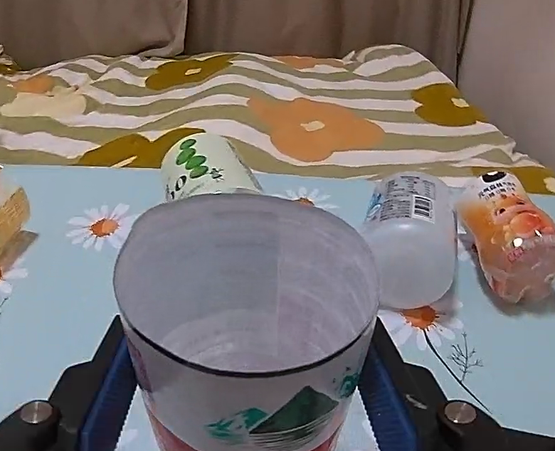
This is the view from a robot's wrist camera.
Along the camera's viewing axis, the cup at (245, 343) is 0.08 m out.
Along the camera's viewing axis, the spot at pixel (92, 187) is 0.36 m out.
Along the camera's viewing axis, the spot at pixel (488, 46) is 1.20 m out.
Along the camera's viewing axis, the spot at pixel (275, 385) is 0.08 m out.
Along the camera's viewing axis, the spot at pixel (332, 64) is 1.36 m out.
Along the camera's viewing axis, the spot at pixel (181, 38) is 1.29 m out.
